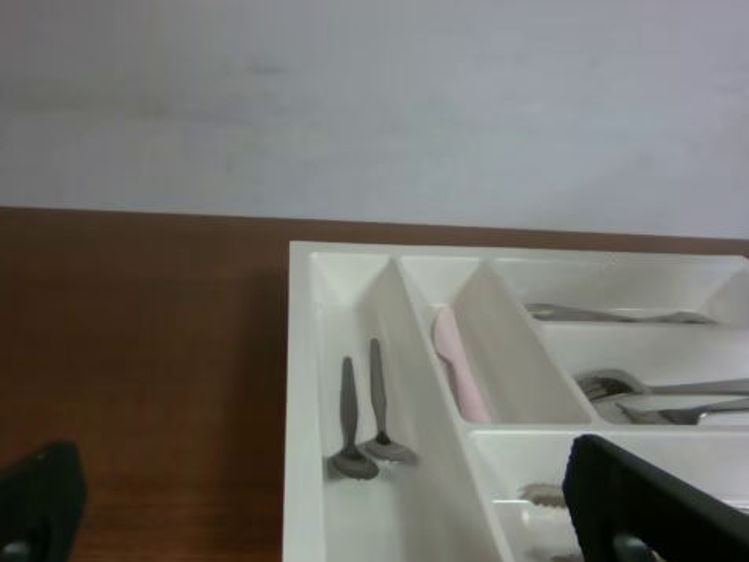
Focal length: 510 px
[request] Along the approach axis only, how far from the fingertips to the metal utensil near (608, 383)? Answer in a sentence.
[reply] Only counting the approach direction, the metal utensil near (608, 383) is forward of the fingertip plane by 22.8 cm.
[request] Tell me if the metal utensil near (608, 383) is further right than the fingers.
[reply] Yes
